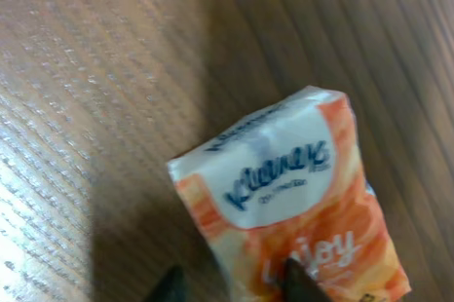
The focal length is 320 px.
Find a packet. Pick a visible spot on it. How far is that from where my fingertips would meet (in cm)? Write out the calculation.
Where the fingertips would meet: at (226, 290), depth ≈ 9.5 cm
Packet: at (276, 193), depth ≈ 8.1 cm
Ahead = object depth - fingertip depth = 8.1 - 9.5 = -1.4 cm
Right of the fingertips ≈ 1.3 cm
Down from the fingertips ≈ -3.0 cm
Distance = sqrt(ahead^2 + right^2 + down^2) = sqrt((-1.4)^2 + 1.3^2 + (-3.0)^2) = 3.6 cm
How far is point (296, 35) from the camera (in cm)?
10.8
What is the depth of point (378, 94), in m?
0.124
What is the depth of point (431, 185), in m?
0.142
